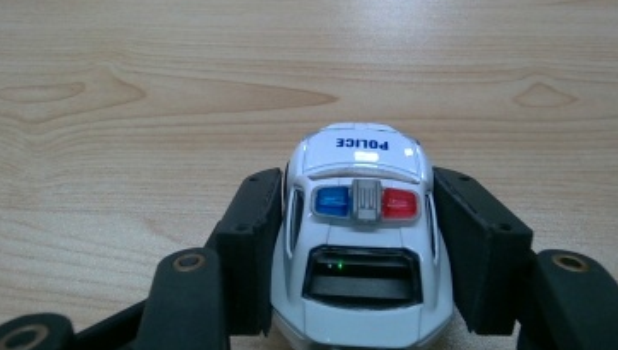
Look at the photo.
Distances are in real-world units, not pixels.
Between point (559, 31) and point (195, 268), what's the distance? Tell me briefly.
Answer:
Around 159 millimeters, point to point.
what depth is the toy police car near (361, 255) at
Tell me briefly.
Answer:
Maybe 64 millimeters.
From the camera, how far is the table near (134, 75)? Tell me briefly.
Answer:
Close to 147 millimeters.
